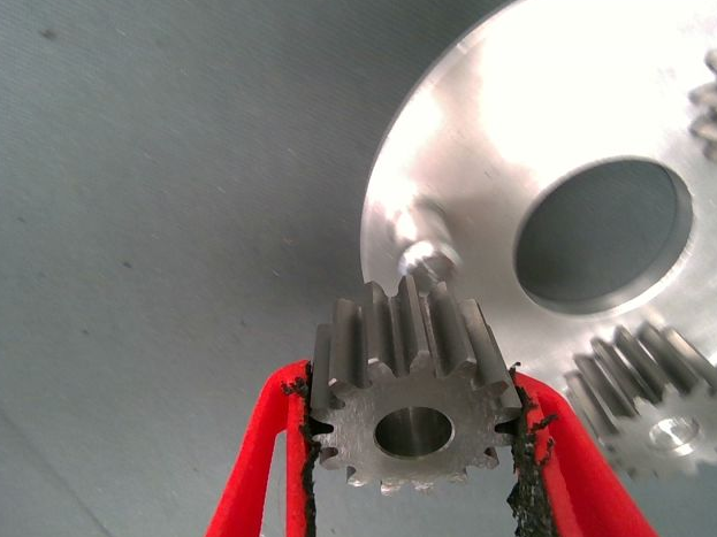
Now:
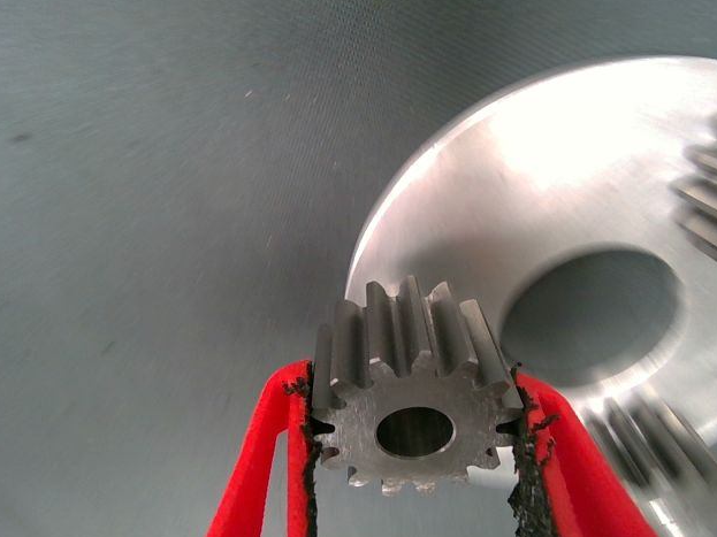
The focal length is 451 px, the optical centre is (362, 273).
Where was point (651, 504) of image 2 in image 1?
[662, 426]
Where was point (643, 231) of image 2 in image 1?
[657, 143]
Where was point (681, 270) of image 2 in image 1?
[695, 186]
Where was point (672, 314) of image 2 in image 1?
[686, 237]
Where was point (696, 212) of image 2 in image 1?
[712, 118]
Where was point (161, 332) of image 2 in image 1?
[176, 257]
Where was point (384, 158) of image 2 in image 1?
[401, 69]
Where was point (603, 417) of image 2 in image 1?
[614, 344]
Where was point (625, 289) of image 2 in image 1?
[637, 211]
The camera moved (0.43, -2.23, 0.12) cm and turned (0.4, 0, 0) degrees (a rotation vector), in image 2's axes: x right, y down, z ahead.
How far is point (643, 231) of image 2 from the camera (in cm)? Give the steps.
In image 1: (657, 143)
Lens distortion: small
With the camera's turn undone = (657, 143) rotated by (-0.4, 0, 0) degrees = (656, 146)
Shift in y = 146 − 231 = -85 px
Pixels from centre = 146 − 273 = -127 px
Depth = (focal length × move down − pixels from centre × move ahead) / shift = (451 × (-2.23) − (-127) × 0.12) / (-85) = (-1005.73 − (-15.24)) / (-85) = -990.49 / (-85) = 11.7 cm
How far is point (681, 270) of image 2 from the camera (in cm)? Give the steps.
In image 1: (695, 186)
Lens distortion: small
With the camera's turn undone = (695, 186) rotated by (-0.4, 0, 0) degrees = (695, 189)
Shift in y = 189 − 270 = -81 px
Pixels from centre = 189 − 273 = -84 px
Depth = (focal length × move down − pixels from centre × move ahead) / shift = (451 × (-2.23) − (-84) × 0.12) / (-81) = (-1005.73 − (-10.08)) / (-81) = -995.65 / (-81) = 12.3 cm
